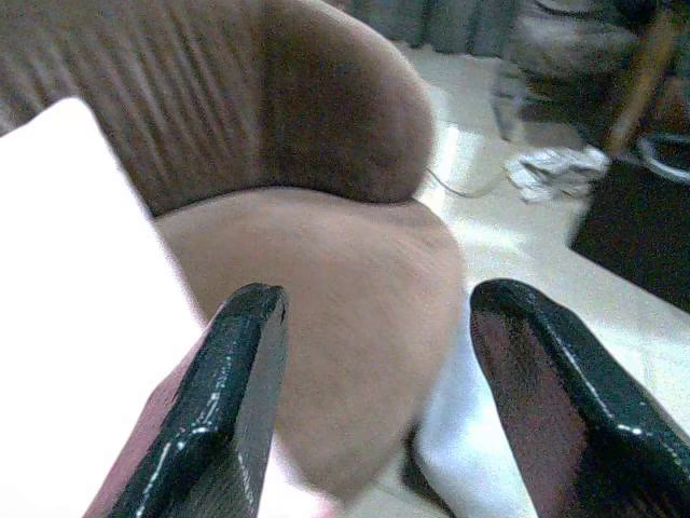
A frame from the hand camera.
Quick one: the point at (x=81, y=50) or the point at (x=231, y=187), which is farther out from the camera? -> point at (x=231, y=187)
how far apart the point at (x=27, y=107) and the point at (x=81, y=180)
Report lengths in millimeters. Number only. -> 445
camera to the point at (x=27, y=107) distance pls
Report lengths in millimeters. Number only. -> 602
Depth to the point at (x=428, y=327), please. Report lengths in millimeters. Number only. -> 598
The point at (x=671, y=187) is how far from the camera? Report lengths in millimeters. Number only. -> 1022
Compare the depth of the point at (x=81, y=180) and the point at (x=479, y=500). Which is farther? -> point at (x=479, y=500)
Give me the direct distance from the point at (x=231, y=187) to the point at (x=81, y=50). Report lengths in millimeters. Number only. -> 305
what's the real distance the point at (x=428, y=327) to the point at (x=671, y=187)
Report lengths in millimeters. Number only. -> 822
